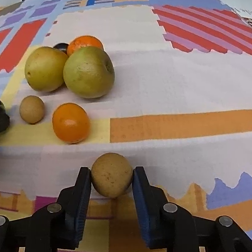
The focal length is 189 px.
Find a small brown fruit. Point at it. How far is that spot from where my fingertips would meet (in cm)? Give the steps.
Where the fingertips would meet: at (113, 173), depth ≈ 12.9 cm
Small brown fruit: at (112, 178), depth ≈ 10.5 cm
Ahead = object depth - fingertip depth = 10.5 - 12.9 = -2.4 cm
Right of the fingertips ≈ -0.1 cm
Down from the fingertips ≈ -0.4 cm
Distance = √(ahead² + right² + down²) = √((-2.4)² + (-0.1)² + (-0.4)²) = 2.4 cm
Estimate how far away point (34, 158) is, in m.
0.15
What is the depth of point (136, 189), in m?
0.10
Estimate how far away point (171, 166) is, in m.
0.14
